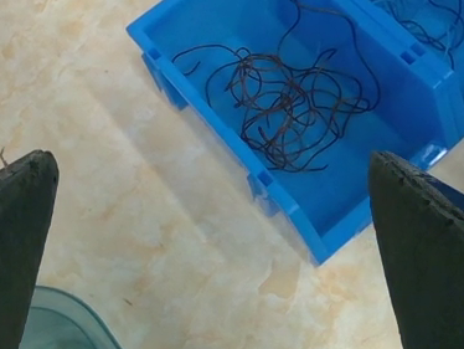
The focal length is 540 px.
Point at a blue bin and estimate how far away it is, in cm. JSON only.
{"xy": [232, 9], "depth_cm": 50.8}
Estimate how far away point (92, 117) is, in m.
0.545
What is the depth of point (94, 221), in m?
0.503
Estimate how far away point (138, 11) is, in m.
0.588
